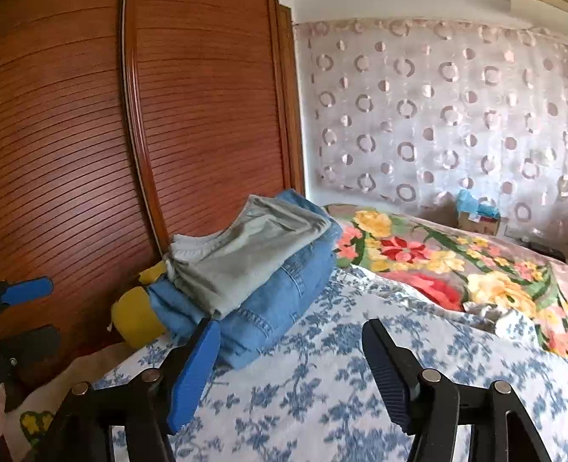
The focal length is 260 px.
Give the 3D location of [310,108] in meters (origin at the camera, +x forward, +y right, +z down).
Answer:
(2.217, 0.229, -1.110)

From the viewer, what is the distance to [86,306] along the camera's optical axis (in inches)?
27.61

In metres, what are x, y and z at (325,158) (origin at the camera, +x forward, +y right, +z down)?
(2.324, 0.367, -0.662)

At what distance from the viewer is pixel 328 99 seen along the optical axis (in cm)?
206.6

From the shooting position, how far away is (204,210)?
1.033 meters

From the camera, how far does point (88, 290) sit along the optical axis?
2.325 feet

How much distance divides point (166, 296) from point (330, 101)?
2.165 metres

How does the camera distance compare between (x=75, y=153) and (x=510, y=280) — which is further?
(x=510, y=280)

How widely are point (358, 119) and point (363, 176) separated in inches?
19.21

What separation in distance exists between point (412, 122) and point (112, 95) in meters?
1.866

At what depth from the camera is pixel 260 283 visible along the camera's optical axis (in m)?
0.381

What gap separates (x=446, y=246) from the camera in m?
1.061

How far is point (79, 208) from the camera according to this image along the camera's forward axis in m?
0.659

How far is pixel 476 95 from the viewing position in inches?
50.97

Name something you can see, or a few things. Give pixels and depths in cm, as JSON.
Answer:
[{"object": "sheet", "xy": [335, 414], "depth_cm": 25.4}, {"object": "cardboard box", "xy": [478, 218], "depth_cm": 142.9}, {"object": "yellow plush toy", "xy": [135, 316], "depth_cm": 54.9}, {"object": "bright floral blanket", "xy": [463, 274], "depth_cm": 86.5}]

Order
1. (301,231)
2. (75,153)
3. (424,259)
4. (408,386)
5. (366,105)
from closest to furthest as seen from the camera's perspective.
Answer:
(408,386)
(301,231)
(75,153)
(424,259)
(366,105)

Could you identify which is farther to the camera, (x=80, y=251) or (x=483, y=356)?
(x=80, y=251)

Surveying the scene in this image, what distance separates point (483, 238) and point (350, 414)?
4.172ft
